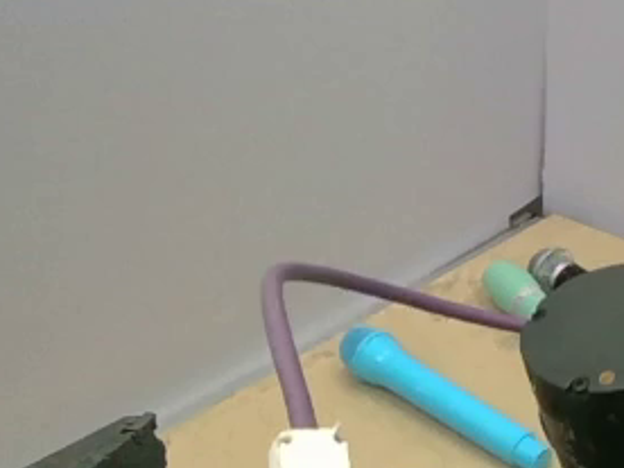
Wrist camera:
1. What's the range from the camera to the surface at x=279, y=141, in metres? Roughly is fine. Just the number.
0.90
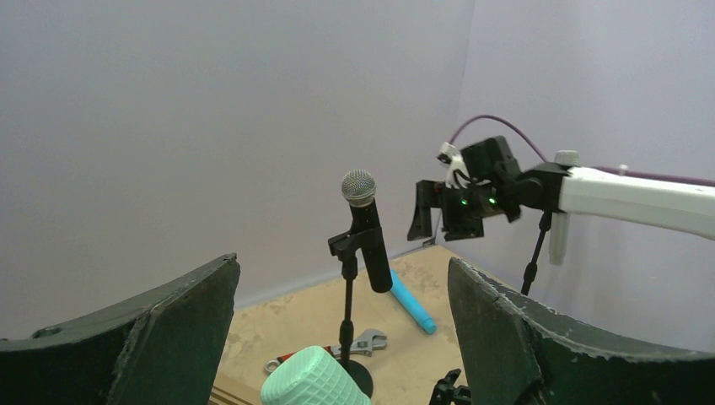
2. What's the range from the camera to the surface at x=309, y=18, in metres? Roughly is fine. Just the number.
0.73
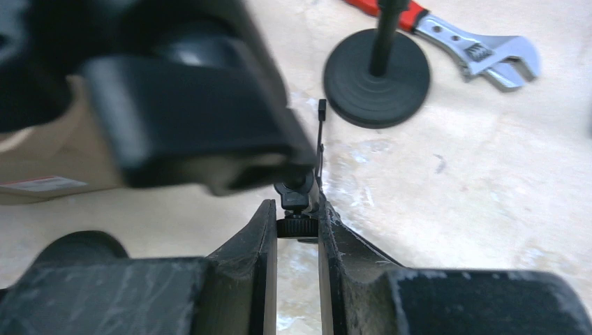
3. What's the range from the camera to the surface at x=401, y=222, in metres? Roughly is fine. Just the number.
0.28
